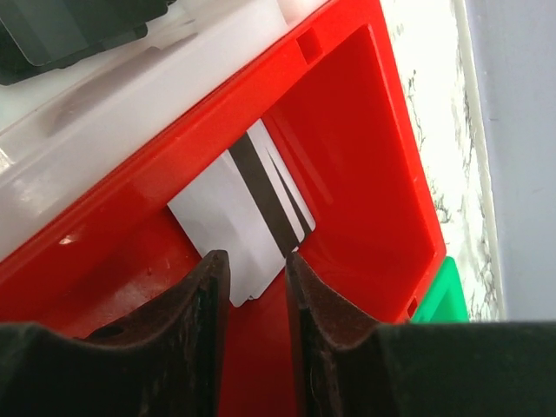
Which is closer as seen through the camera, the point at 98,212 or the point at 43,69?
the point at 98,212

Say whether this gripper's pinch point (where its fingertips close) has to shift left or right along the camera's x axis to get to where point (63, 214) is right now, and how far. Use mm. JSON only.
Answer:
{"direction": "left", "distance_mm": 28}

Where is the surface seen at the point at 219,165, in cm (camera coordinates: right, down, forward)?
(-2.5, -1.8, 16.1)

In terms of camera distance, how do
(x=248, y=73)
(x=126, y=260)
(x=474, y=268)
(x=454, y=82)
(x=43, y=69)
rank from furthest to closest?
(x=474, y=268) → (x=454, y=82) → (x=126, y=260) → (x=43, y=69) → (x=248, y=73)

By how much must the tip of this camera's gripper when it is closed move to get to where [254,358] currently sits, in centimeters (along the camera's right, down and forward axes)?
(-0.2, 4.5, 1.3)

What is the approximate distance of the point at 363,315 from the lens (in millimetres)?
84

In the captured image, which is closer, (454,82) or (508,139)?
(454,82)

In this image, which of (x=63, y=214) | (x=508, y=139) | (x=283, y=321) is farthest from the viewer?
(x=508, y=139)

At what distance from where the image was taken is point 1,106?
0.375 feet

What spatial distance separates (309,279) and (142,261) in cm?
7.6

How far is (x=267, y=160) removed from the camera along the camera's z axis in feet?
0.586

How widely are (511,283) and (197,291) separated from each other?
1.726 feet

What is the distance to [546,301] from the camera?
1.579ft

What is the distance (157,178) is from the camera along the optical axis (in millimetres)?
73

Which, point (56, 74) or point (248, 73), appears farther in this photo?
point (56, 74)

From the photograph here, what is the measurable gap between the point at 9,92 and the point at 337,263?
0.479 ft

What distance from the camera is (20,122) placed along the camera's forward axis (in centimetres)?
11.7

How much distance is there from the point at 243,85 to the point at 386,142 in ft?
0.228

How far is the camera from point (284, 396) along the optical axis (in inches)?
5.75

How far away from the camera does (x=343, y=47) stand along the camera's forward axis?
0.119 meters

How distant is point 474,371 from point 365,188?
132 mm

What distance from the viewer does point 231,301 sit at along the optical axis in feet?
0.581

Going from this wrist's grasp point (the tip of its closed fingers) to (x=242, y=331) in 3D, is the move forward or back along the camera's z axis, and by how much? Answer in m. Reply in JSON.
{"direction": "forward", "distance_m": 0.025}

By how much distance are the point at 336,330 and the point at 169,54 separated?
6.4 centimetres

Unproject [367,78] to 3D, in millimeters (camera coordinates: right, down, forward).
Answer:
(29, -42, 122)

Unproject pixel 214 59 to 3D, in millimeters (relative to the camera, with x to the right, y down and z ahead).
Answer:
(-14, -32, 80)

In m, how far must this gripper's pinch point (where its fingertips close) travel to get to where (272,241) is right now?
0.039
